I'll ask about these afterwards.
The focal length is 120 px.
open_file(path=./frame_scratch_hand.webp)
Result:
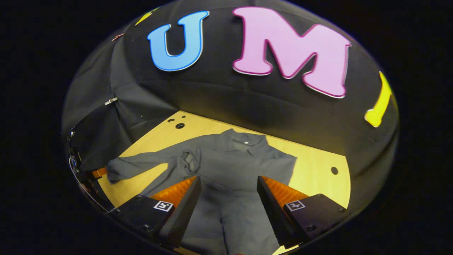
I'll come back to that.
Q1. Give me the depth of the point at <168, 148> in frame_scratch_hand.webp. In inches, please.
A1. approximately 17.7 in

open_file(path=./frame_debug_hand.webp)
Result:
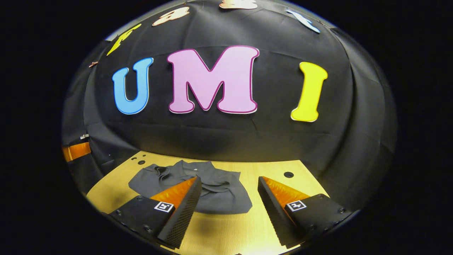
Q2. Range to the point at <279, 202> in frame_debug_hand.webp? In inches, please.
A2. approximately 2.9 in

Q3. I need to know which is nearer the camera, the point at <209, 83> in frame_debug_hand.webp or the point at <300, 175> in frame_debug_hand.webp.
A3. the point at <209, 83> in frame_debug_hand.webp

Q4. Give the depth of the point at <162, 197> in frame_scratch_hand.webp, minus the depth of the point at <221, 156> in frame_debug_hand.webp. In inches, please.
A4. -19.8 in

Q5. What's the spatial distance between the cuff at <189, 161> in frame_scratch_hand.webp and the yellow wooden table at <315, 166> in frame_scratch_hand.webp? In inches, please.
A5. approximately 20.9 in

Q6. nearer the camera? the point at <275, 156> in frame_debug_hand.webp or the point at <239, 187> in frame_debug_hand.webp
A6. the point at <239, 187> in frame_debug_hand.webp

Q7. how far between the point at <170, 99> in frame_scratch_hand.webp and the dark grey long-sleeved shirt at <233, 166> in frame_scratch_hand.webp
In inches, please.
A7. approximately 22.6 in

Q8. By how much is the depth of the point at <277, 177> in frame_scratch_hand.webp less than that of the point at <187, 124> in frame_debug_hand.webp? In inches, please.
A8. 5.1 in

